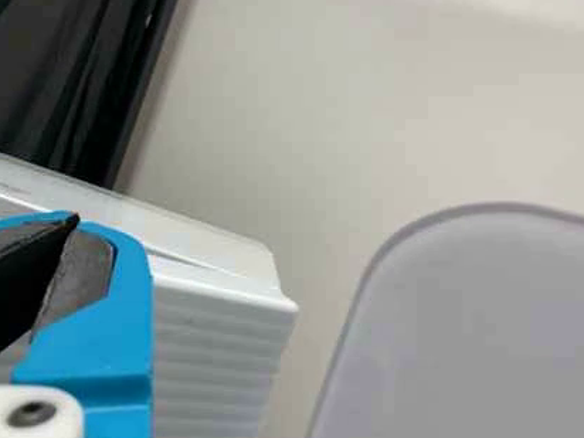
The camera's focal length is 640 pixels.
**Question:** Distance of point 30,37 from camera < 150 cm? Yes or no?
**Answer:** yes

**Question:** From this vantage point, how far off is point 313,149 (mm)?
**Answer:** 904 mm

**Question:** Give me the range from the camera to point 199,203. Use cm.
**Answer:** 95.8 cm

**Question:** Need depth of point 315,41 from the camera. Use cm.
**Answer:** 91.9 cm

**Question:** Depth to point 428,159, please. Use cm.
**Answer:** 85.0 cm

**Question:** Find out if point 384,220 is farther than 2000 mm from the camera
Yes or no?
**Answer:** no

